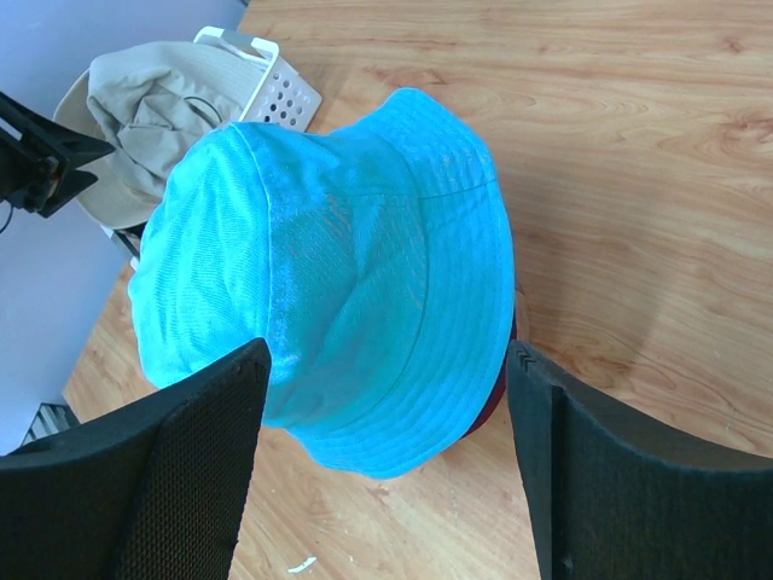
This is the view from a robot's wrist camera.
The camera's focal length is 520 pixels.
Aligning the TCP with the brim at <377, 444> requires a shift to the left.
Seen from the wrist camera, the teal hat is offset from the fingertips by 31 mm left.
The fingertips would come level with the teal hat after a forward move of 80 mm.
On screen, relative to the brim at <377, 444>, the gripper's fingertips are higher.
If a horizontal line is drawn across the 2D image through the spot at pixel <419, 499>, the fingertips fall above it.
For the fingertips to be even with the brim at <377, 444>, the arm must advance 43 mm.
